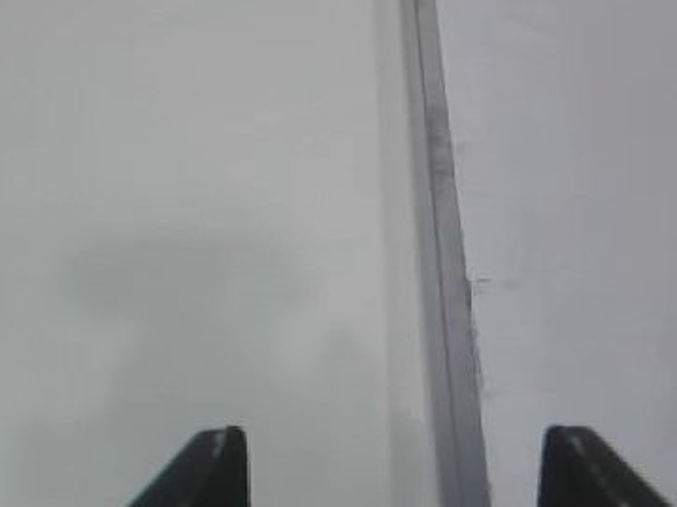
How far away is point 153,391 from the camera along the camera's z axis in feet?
1.197

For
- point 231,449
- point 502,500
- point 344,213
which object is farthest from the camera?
point 344,213

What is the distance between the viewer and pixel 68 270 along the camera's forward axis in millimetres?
404

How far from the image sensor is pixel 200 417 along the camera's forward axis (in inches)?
14.05

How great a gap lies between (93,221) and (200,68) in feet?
0.353

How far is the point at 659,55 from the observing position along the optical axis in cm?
46.9

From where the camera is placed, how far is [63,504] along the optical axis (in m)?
0.338

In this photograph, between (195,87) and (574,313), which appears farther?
(195,87)

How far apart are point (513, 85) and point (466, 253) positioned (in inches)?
4.34

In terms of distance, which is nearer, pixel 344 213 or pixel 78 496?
pixel 78 496

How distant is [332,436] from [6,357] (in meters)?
0.136

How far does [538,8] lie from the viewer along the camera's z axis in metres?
0.497

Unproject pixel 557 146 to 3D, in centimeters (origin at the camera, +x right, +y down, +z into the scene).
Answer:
(10.3, -5.1, 43.3)

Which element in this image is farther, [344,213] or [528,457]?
[344,213]

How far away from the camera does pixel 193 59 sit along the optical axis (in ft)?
1.592

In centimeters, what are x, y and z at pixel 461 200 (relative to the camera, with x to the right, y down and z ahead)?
(5.5, -2.4, 41.6)

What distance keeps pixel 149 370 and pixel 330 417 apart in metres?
0.075

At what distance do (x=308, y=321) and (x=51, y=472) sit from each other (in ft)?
0.367

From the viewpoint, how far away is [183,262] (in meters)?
0.403

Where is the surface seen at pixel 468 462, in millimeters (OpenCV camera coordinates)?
(48, 76, 338)

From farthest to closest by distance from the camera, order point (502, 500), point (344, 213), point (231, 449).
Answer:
point (344, 213)
point (502, 500)
point (231, 449)

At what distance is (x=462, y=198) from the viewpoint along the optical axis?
417mm

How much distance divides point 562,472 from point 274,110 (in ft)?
1.226
